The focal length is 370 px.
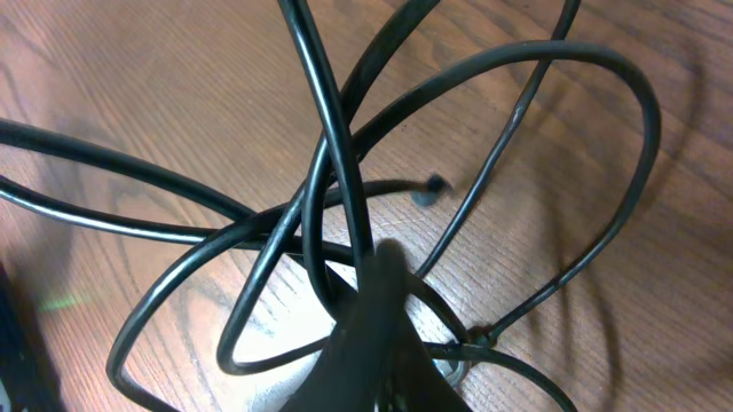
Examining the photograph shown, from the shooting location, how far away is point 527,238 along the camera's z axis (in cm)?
17.7

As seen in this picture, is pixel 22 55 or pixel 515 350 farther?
pixel 22 55

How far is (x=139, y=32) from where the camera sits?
31.5 centimetres

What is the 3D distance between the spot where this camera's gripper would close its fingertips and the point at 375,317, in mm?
32

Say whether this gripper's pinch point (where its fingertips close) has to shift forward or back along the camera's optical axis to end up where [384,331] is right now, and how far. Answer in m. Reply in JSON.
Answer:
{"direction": "back", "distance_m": 0.030}

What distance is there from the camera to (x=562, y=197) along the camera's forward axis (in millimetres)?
173

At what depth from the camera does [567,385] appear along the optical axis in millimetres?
164

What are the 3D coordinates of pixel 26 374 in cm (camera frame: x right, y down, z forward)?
(-28.8, 14.6, 31.6)

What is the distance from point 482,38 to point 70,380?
0.402 metres

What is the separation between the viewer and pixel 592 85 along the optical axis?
172mm

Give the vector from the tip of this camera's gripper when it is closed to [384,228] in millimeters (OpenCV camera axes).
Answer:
(12, -22, 112)

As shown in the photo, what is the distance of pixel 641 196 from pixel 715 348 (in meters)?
0.065

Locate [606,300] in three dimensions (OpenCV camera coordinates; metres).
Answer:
(0.107, 0.042, 0.162)

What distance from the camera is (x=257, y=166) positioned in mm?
248

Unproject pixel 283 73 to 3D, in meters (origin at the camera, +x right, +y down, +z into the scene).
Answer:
(-0.053, -0.087, 0.247)

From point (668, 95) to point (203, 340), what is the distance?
0.295m

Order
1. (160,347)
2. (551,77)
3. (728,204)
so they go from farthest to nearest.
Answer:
(160,347) > (551,77) > (728,204)

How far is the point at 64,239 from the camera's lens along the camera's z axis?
0.329m

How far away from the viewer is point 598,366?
0.160 meters

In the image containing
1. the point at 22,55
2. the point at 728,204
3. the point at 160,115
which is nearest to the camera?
the point at 728,204

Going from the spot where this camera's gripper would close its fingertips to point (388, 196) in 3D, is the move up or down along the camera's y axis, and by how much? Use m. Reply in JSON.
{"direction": "up", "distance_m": 0.039}

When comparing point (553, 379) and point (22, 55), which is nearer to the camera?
point (553, 379)

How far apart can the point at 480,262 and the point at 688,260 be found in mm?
83

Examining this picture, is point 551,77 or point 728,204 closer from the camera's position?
point 728,204

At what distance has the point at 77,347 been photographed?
0.307 metres

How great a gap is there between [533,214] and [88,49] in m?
0.404

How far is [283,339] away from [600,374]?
16.6cm
